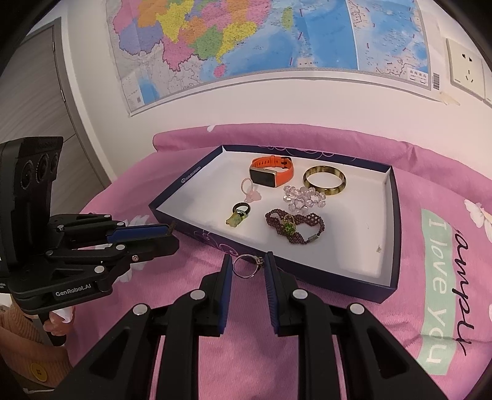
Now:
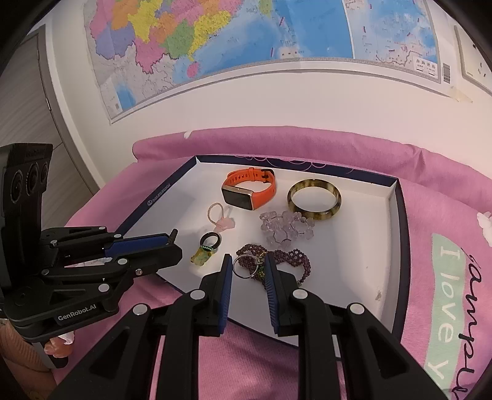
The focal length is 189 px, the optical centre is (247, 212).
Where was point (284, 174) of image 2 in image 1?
[299, 161]
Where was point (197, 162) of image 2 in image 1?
[223, 151]
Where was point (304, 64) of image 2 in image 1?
[317, 73]
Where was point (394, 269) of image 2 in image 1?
[389, 230]
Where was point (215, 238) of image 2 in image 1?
[245, 207]
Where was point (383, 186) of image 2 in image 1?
[380, 172]
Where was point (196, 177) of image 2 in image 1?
[223, 162]
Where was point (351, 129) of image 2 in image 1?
[354, 128]
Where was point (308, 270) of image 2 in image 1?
[323, 227]
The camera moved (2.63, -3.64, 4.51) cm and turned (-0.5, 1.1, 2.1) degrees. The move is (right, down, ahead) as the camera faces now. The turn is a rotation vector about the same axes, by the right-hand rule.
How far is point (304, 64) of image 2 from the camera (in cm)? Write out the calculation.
Same point in image 1: (317, 73)
Lens distortion: too large to triangulate
Depth: about 19.4 cm
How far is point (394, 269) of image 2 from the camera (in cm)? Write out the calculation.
Same point in image 1: (389, 230)
Lens distortion: too large to triangulate
Depth: about 11.9 cm
